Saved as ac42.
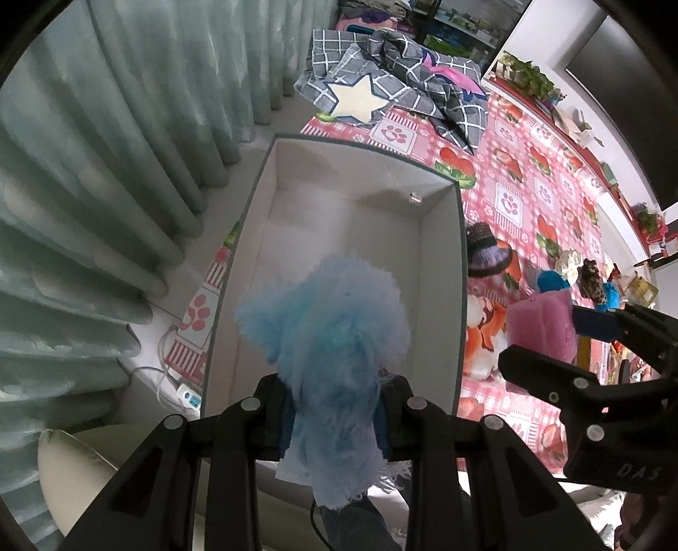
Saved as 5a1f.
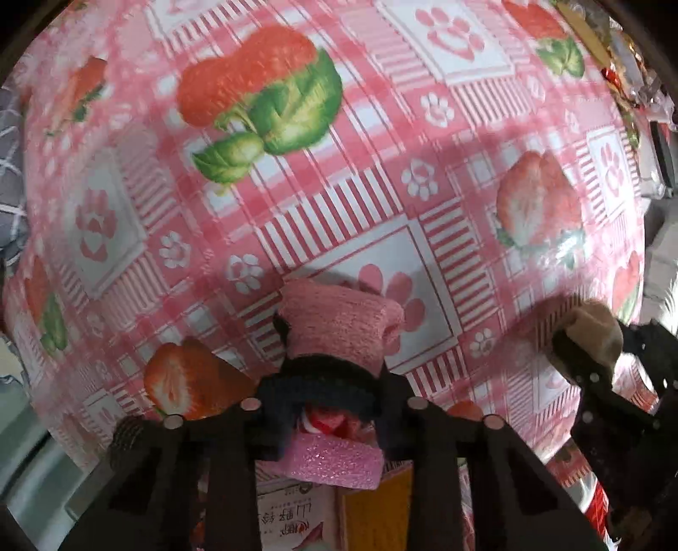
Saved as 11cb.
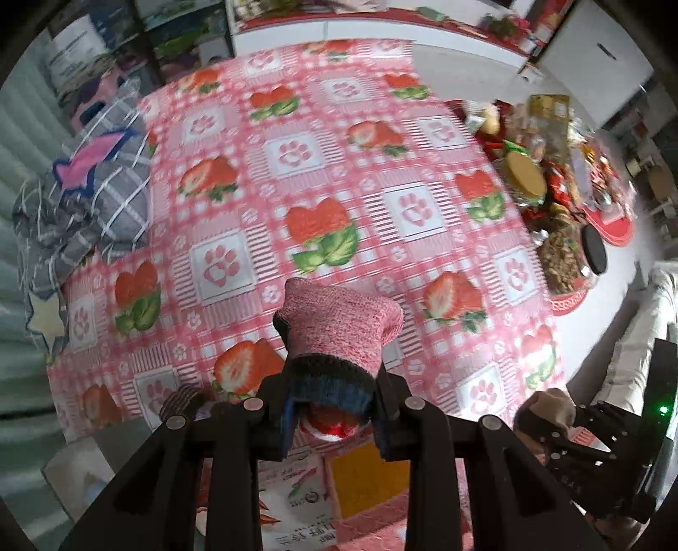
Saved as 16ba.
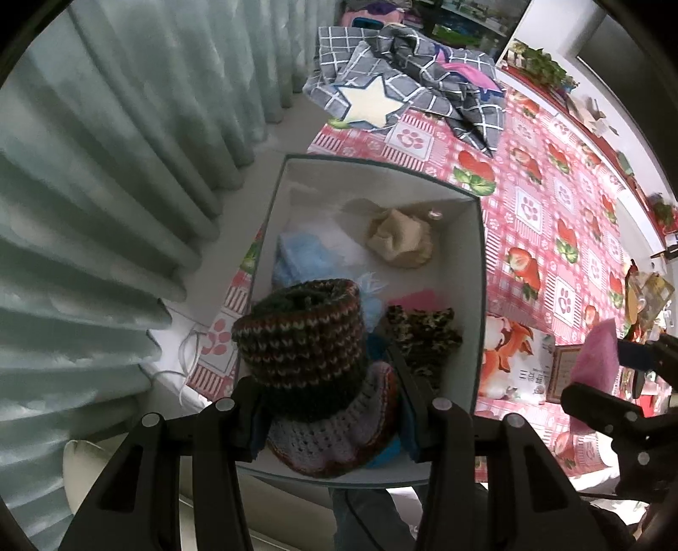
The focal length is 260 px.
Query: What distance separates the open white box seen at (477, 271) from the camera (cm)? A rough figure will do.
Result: 22 cm
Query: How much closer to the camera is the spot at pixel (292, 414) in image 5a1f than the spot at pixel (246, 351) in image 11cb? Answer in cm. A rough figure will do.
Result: 18 cm
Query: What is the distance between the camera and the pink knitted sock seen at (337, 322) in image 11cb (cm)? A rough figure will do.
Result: 9 cm
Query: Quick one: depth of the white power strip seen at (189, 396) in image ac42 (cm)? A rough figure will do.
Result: 68 cm
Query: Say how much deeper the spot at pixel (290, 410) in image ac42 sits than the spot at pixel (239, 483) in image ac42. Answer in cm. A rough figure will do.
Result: 4 cm
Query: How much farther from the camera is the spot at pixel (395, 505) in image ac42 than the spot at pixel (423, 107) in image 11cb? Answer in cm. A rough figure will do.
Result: 35 cm
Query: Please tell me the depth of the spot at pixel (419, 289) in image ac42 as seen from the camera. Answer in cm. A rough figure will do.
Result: 31 cm
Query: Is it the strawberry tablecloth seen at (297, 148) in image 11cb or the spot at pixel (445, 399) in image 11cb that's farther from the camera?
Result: the strawberry tablecloth seen at (297, 148) in image 11cb
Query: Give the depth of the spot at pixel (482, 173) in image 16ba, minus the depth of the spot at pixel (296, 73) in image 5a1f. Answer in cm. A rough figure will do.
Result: 26 cm
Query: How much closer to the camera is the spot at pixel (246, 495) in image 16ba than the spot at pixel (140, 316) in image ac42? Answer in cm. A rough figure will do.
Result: 12 cm
